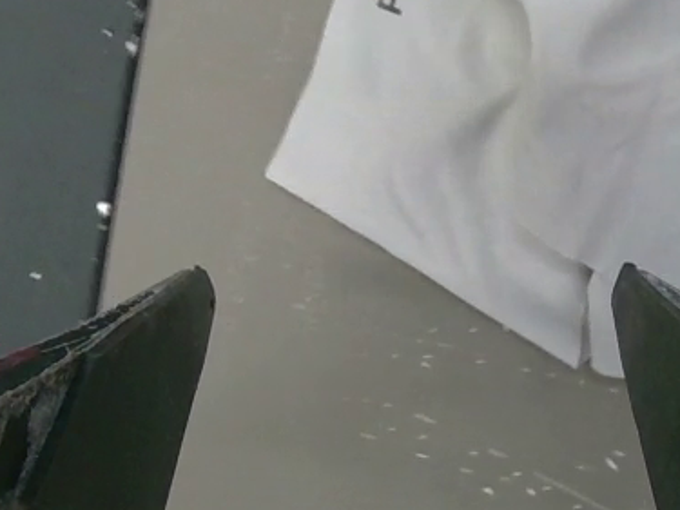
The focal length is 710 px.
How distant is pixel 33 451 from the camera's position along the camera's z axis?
0.088 meters

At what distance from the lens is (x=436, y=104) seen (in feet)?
0.709

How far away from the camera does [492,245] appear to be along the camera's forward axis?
0.222 metres

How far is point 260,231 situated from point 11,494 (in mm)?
156

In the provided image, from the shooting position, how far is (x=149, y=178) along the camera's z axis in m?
0.239

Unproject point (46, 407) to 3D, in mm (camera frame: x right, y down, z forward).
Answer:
(-34, 18, 90)

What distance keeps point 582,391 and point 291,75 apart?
13.7 centimetres

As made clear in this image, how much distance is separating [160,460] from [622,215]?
0.498 feet

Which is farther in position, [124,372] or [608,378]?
[608,378]

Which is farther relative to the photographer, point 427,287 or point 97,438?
point 427,287

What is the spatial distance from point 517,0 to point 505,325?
0.102 m

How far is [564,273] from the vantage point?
0.219 meters

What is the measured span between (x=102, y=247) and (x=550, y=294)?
0.147 m

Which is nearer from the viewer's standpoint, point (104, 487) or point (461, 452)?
point (104, 487)

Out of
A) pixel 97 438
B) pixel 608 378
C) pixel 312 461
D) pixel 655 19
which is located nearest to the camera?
pixel 97 438

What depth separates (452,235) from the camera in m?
0.223

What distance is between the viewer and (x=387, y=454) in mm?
242

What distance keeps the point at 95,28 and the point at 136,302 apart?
0.450ft

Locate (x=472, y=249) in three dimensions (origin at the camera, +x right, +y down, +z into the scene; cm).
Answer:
(4.2, -0.2, 22.3)

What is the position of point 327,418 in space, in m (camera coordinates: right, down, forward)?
(-0.003, 0.054, 0.244)

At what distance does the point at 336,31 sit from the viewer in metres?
0.217

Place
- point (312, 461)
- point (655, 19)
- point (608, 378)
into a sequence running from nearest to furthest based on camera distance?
point (655, 19), point (608, 378), point (312, 461)

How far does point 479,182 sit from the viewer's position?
218mm
